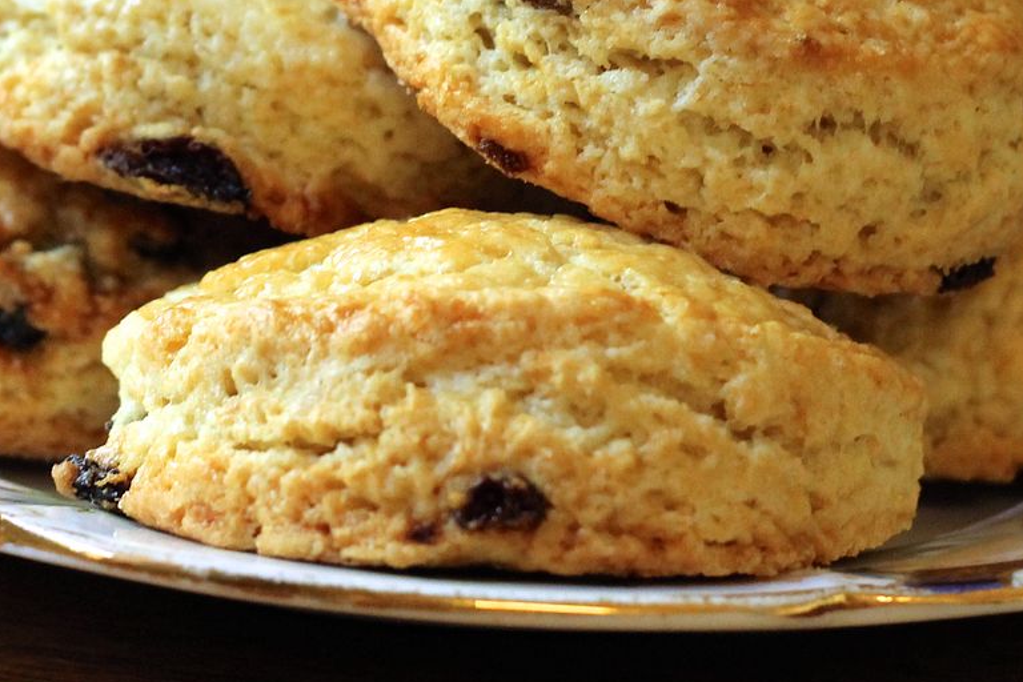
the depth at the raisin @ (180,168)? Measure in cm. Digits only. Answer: 31.6
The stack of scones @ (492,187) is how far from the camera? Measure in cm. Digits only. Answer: 32.2
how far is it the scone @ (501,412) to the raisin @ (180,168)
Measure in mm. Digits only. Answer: 47
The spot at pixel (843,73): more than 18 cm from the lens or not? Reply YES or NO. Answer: YES.
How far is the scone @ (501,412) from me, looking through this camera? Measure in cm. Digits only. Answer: 28.2
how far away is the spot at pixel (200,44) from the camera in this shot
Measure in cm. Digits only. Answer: 31.9
